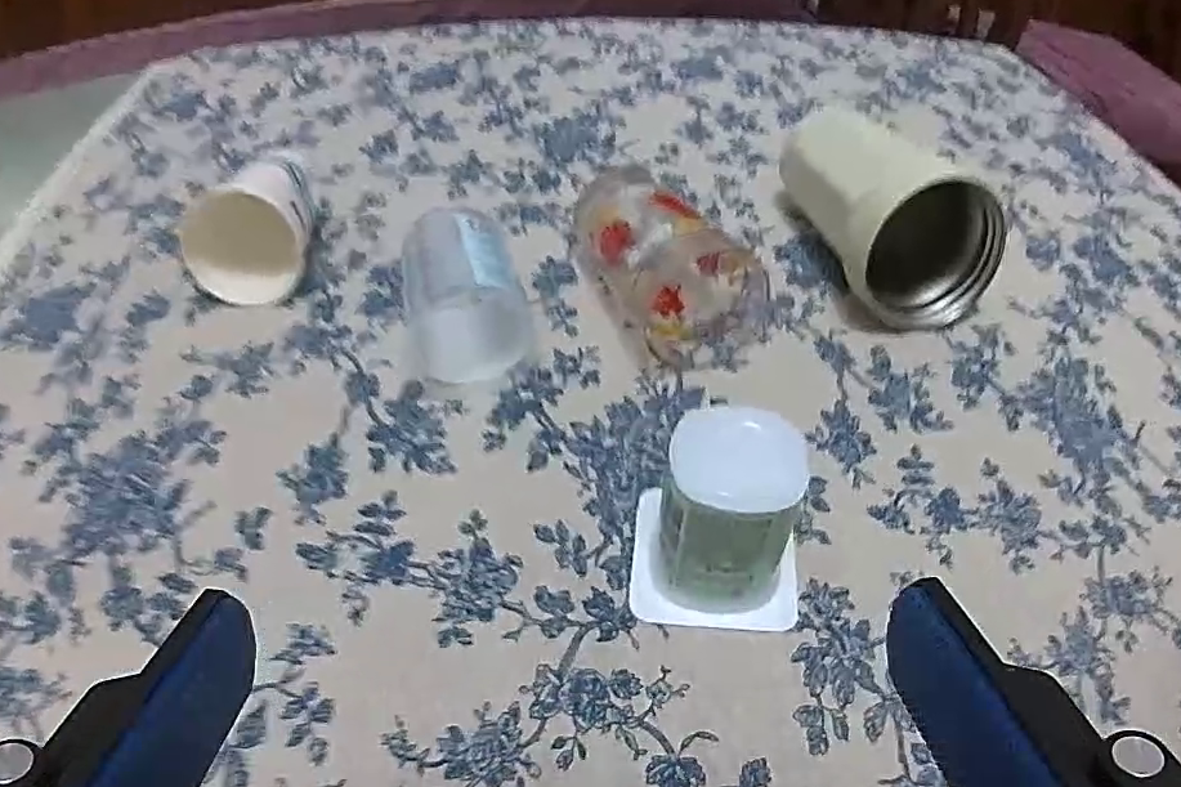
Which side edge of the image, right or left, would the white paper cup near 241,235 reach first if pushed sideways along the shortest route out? left
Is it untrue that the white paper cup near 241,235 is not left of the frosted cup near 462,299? yes
